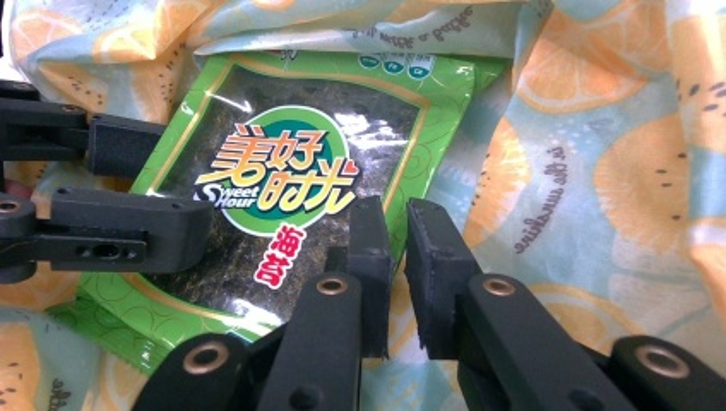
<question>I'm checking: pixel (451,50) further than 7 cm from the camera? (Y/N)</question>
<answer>Y</answer>
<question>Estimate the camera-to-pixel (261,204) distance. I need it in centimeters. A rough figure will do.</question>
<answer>13 cm</answer>
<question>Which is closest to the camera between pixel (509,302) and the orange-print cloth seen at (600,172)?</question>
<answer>Pixel (509,302)</answer>
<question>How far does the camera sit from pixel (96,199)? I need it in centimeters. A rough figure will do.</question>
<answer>10 cm</answer>
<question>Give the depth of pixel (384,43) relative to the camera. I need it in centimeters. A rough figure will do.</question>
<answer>13 cm</answer>
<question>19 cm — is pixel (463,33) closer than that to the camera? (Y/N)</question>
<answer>Y</answer>
